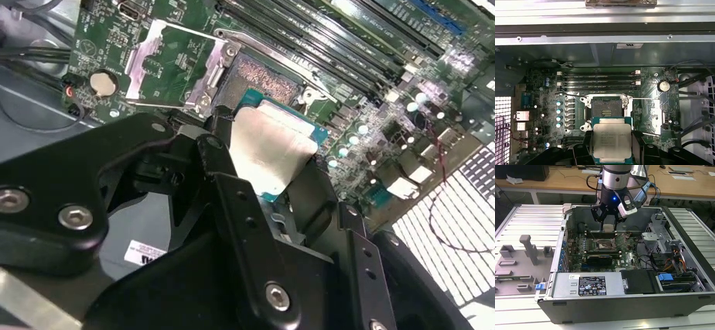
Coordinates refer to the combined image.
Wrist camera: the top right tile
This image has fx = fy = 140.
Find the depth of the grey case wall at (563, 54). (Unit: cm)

The camera is 20.5 cm from the grey case wall at (563, 54).

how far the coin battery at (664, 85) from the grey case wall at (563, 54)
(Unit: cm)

It's about 19.1 cm.

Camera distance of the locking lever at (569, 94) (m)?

About 0.268 m.

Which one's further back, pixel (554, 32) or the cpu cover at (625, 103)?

The cpu cover at (625, 103) is deeper.

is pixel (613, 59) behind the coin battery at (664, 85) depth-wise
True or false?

False

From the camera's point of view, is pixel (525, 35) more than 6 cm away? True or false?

True

